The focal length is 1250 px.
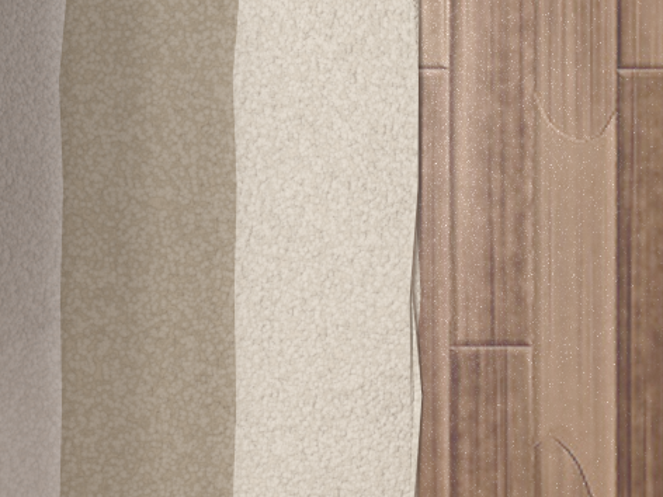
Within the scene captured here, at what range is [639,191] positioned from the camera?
1270 mm

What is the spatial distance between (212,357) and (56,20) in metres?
0.38

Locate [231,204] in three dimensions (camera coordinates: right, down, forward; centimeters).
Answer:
(-10, -5, 129)

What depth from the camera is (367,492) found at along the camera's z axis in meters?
1.30

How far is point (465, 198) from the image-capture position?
50.4 inches

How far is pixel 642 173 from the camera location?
127 cm

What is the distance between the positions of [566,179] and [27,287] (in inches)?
22.3

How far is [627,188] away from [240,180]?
1.31 feet

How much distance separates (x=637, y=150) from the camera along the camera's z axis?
1.27m

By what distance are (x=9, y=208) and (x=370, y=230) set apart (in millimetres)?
372

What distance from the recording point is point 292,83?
4.19 ft

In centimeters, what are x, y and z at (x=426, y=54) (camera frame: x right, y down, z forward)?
(10, -20, 127)

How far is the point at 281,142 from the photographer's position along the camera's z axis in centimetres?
128

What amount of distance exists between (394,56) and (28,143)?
39 centimetres

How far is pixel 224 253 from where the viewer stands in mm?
1291

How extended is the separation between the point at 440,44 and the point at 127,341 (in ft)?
1.46

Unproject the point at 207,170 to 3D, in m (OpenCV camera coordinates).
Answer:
(-0.13, -0.08, 1.29)

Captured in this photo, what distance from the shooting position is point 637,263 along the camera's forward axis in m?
1.27
